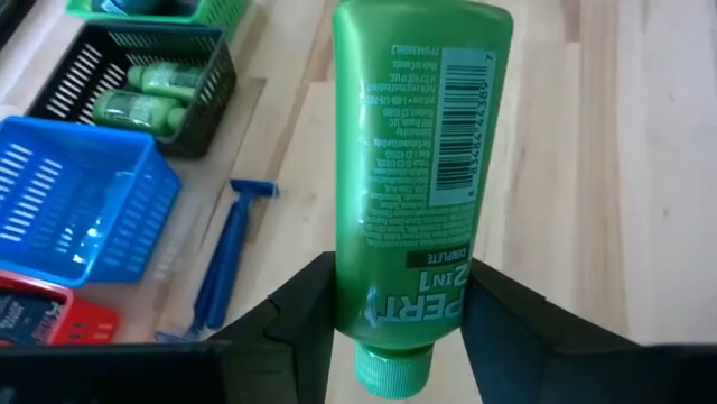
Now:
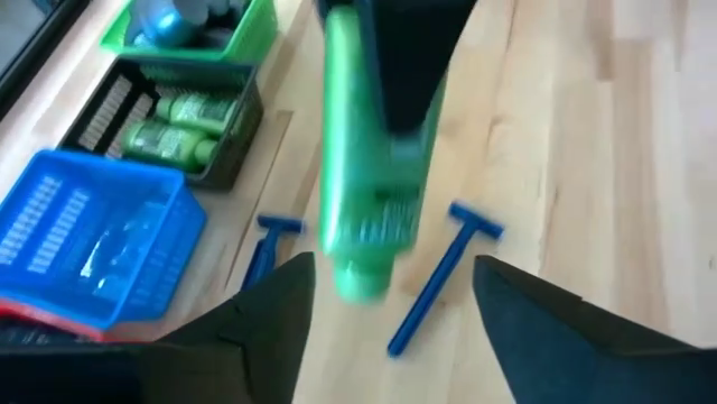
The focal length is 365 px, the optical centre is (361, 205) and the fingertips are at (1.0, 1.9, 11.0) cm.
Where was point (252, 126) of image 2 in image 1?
[225, 92]
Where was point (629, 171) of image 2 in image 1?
[592, 131]
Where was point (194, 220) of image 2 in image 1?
[167, 185]
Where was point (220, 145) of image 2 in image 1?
[190, 109]
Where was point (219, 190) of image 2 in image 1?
[192, 157]
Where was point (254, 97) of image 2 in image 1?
[226, 63]
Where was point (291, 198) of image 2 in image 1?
[265, 163]
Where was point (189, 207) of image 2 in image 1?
[162, 171]
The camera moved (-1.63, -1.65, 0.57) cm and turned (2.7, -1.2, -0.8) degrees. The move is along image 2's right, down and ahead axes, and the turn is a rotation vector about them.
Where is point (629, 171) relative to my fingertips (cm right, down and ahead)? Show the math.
In image 1: (592, 131)
Lens distortion: small
With the camera's turn undone = (592, 131) rotated by (-2.7, 1.2, 0.8) degrees = (602, 151)
Parallax in x = 602 - 629 = -27 px
Pixels from centre = 602 - 361 = 241 px
Depth = (focal length * move right - pixels from centre * move ahead) / parallax = (365 * (-1.63) - 241 * 0.57) / (-27) = (-594.95 - 137.37) / (-27) = -732.32 / (-27) = 27.1 cm
Right of the camera ≈ 20.2 cm
Down from the camera ≈ -2.6 cm
Offset = (right, down, depth) - fingertips = (20.2, -2.6, 27.1) - (1.0, 1.9, 11.0) = (19.2, -4.5, 16.1) cm
If I closed now, would that point be between the fingertips? no
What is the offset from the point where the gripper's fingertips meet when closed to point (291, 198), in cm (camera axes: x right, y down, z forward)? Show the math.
In image 1: (265, 163)
Lens distortion: small
With the camera's turn undone = (265, 163) rotated by (-2.7, 1.2, 0.8) degrees = (274, 179)
Parallax in y = 179 - 198 = -19 px
Pixels from centre = 179 - 205 = -26 px
Depth = (focal length * move down - pixels from centre * move ahead) / parallax = (365 * (-1.65) - (-26) * 0.57) / (-19) = (-602.25 - (-14.82)) / (-19) = -587.43 / (-19) = 30.9 cm
Right of the camera = (x - centre x) * depth / focal length = (291 - 361) * 30.9 / 365 = -5.9 cm
Down from the camera = (y - centre y) * depth / focal length = (198 - 205) * 30.9 / 365 = -0.6 cm
Offset = (right, down, depth) - fingertips = (-5.9, -0.6, 30.9) - (1.0, 1.9, 11.0) = (-6.9, -2.5, 19.9) cm
If I closed now, would that point be between the fingertips? no
